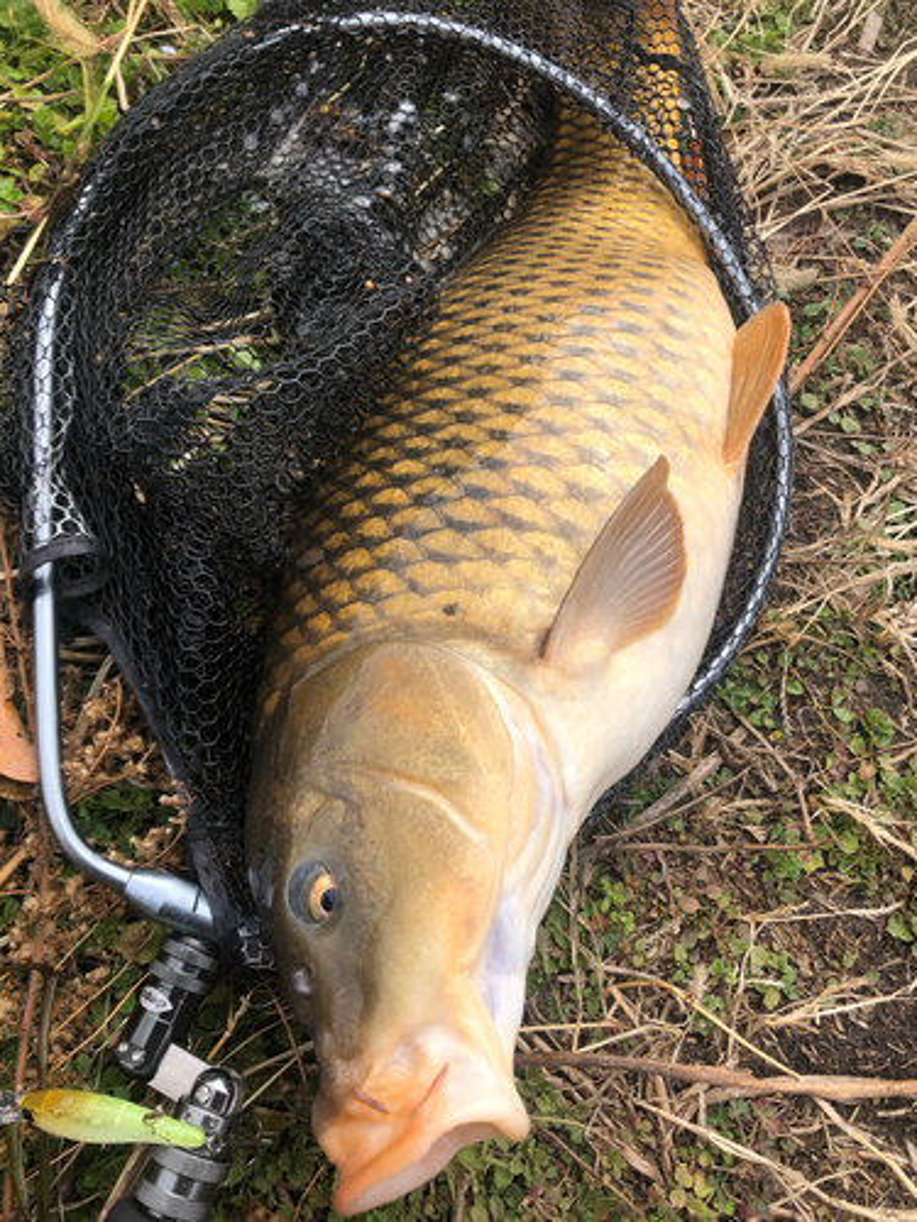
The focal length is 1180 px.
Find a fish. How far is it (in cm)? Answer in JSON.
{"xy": [492, 641], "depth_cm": 48.5}
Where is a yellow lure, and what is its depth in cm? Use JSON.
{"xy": [106, 1120], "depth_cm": 44.6}
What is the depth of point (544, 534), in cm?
50.2
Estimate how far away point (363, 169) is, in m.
0.599
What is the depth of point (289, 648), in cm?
49.7
